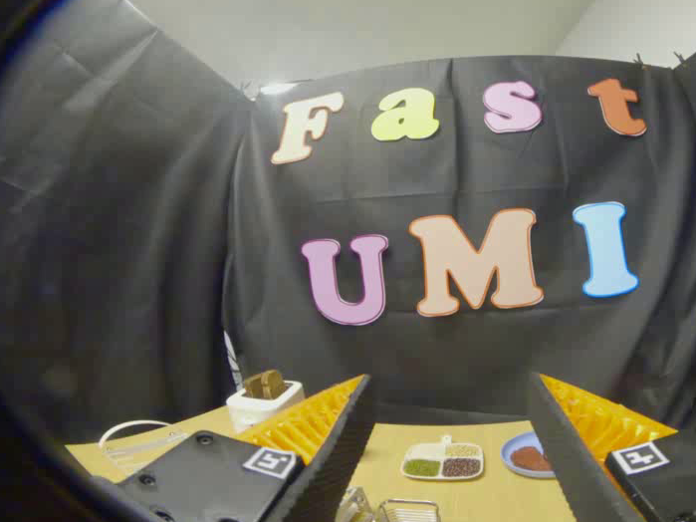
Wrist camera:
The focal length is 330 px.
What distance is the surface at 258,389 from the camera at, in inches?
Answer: 25.3 inches.
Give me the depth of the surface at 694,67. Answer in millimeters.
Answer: 425 millimeters.
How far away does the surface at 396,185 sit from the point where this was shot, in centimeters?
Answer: 93.8 centimeters.
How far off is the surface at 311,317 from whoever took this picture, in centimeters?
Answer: 98.7 centimeters.
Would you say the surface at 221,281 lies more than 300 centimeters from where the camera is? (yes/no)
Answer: No.
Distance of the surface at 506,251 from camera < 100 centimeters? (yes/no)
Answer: Yes.
